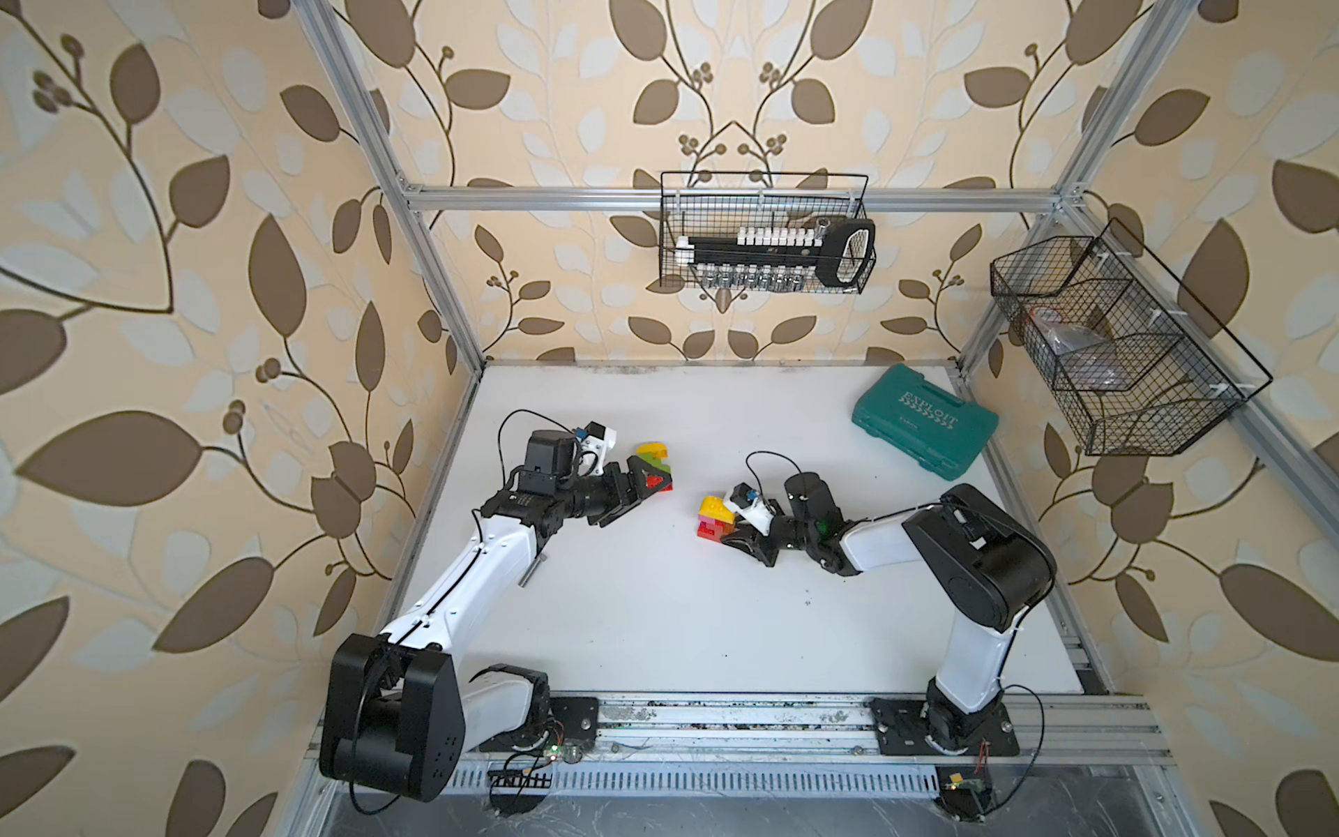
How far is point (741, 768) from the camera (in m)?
0.724
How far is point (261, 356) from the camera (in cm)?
65.8
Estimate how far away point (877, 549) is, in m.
0.658
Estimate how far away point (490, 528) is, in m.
0.568
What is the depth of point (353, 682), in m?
0.412
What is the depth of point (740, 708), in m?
0.777
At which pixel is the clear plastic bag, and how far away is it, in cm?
(1060, 336), 73.9 cm
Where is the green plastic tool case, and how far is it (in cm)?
(943, 432), 105.0 cm
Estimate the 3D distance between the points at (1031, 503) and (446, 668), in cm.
109.5
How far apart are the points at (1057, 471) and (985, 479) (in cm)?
12.1
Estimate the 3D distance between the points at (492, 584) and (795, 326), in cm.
88.3
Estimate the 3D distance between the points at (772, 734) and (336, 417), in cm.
81.3
